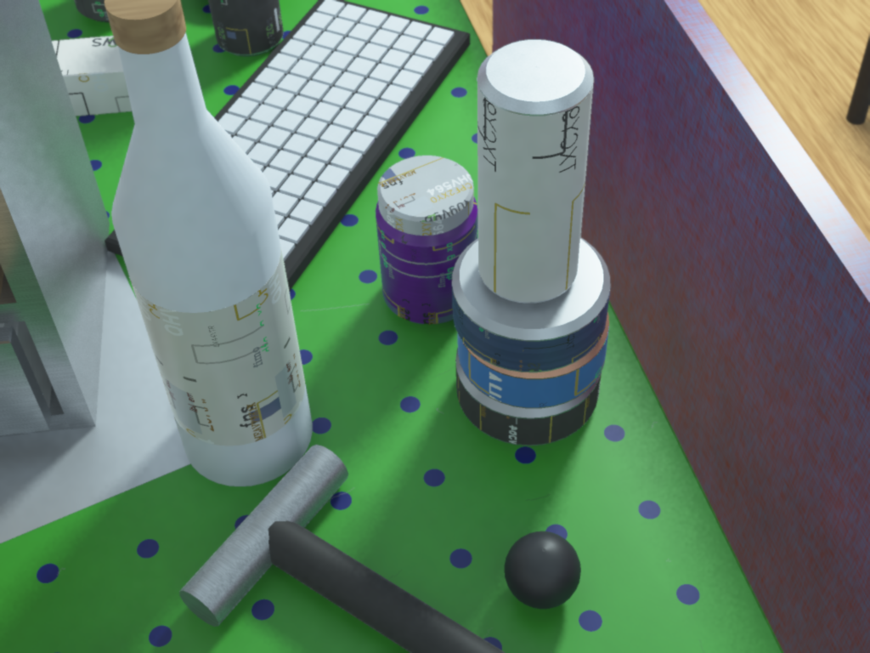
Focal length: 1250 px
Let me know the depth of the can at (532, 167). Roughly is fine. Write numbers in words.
Fifty-eight centimetres.

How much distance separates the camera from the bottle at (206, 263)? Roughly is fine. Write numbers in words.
Fifty-seven centimetres.

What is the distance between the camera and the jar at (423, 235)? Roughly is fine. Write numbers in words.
Seventy-two centimetres.

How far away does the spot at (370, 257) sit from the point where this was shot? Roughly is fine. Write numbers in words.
Eighty-three centimetres.

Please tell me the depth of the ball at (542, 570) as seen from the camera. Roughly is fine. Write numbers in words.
Sixty-three centimetres.

